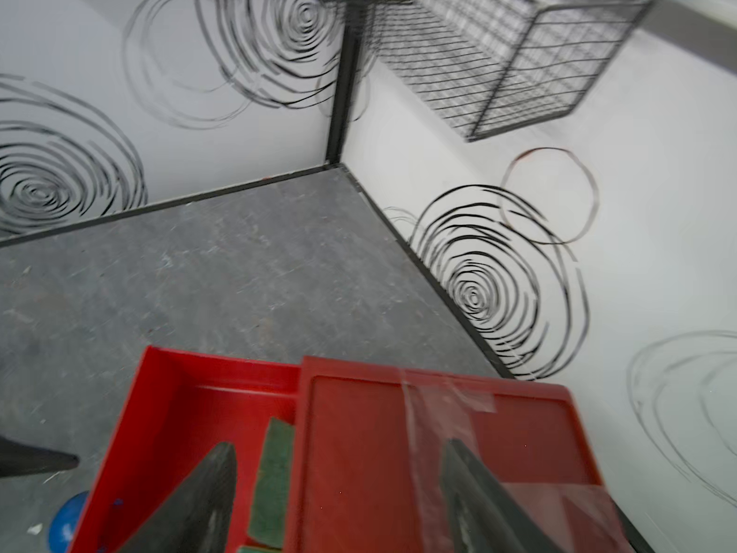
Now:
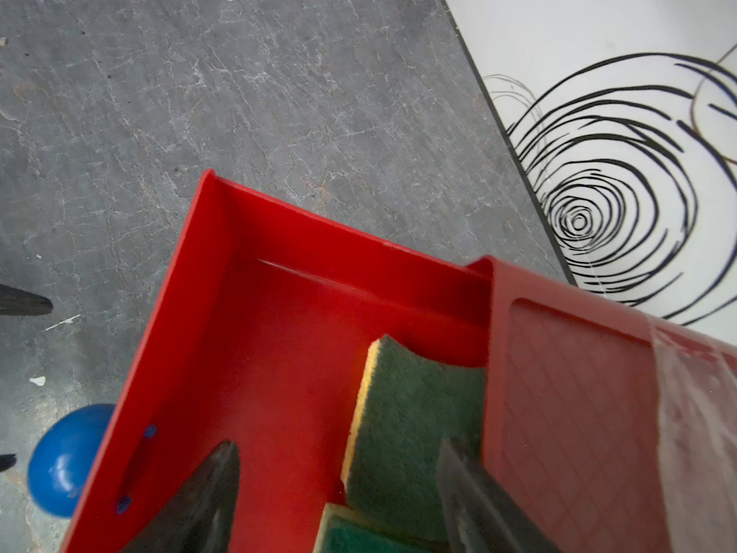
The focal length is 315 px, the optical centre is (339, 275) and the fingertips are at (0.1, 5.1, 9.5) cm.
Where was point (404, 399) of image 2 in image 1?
[284, 456]
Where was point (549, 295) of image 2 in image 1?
[334, 369]
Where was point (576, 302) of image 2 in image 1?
[351, 370]
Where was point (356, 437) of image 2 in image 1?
[255, 489]
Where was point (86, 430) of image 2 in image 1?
[77, 507]
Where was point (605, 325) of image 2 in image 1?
[370, 379]
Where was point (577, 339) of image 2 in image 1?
[356, 392]
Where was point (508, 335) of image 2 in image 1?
[309, 400]
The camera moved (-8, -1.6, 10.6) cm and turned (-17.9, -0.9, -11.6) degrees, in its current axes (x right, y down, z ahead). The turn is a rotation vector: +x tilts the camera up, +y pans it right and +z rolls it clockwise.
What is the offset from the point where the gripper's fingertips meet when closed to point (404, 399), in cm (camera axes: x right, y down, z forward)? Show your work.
In image 1: (284, 456)
Lens distortion: small
Corrected for the turn = (284, 456) rotated by (17.9, 0.9, 11.6) degrees = (273, 330)
Parallax in x = 273 - 404 = -131 px
Pixels from centre = 273 - 339 = -66 px
Depth = (focal length * move right - pixels from centre * move ahead) / parallax = (315 * (-8) - (-66) * 10.6) / (-131) = (-2520 - (-699.6)) / (-131) = -1820.4 / (-131) = 13.9 cm
Right of the camera ≈ 2.9 cm
Down from the camera ≈ 5.1 cm
From the fingertips = (right, down, depth) - fingertips = (2.9, 5.1, 13.9) - (0.1, 5.1, 9.5) = (2.8, 0.0, 4.4) cm
Between the fingers? no
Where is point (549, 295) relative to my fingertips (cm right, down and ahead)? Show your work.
In image 1: (334, 369)
Lens distortion: small
Corrected for the turn = (334, 369) rotated by (17.9, 0.9, 11.6) degrees = (331, 266)
Parallax in x = 331 - 549 = -218 px
Pixels from centre = 331 - 339 = -8 px
Depth = (focal length * move right - pixels from centre * move ahead) / parallax = (315 * (-8) - (-8) * 10.6) / (-218) = (-2520 - (-84.8)) / (-218) = -2435.2 / (-218) = 11.2 cm
Right of the camera = (x - centre x) * depth / focal length = (549 - 339) * 11.2 / 315 = 7.5 cm
Down from the camera = (y - centre y) * depth / focal length = (295 - 275) * 11.2 / 315 = 0.7 cm
From the fingertips = (right, down, depth) - fingertips = (7.5, 0.7, 11.2) - (0.1, 5.1, 9.5) = (7.4, -4.4, 1.7) cm
Between the fingers? no
